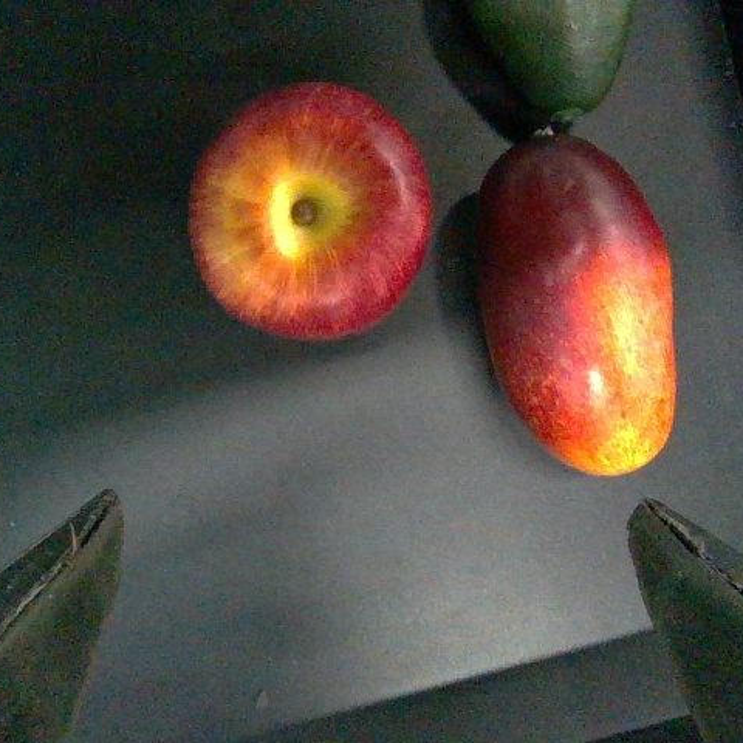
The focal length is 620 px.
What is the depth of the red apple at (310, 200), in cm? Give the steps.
Actual size ≈ 7.5 cm
Opposite edges: (310, 82), (310, 339)
Size in the image = 339 − 82 = 257 px
Distance = focal length × actual size / size in the image = 620 × 7.5 / 257 = 18.1 cm
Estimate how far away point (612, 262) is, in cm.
18.6
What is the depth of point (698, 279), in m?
0.241
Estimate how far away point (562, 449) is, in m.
0.207
